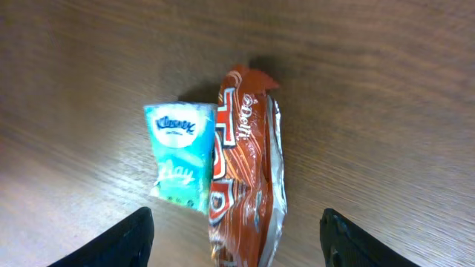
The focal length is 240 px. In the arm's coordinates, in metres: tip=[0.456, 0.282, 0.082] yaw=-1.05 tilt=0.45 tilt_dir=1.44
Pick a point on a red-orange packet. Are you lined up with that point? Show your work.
Red-orange packet: pixel (248, 203)
Where the gripper would land: (268, 177)
Gap right in the image ≈ -0.010 m
Gap up in the image ≈ -0.016 m
Image right, in the arm's axes = (cos(yaw), sin(yaw)) = (cos(-1.05), sin(-1.05)) = (0.498, -0.867)
Image up, in the arm's axes = (-sin(yaw), cos(yaw)) = (0.867, 0.498)
Move = gap right · image right + gap up · image up = -0.010 · (0.498, -0.867) + (-0.016) · (0.867, 0.498) = (-0.019, 0.001) m
Target = tip + move = (0.456, 0.282) + (-0.019, 0.001) = (0.437, 0.283) m
Length of the move = √((-0.019)² + 0.001²) = 0.019 m
Lined up (within 0.02 m)? 0.019 < 0.02, so yes
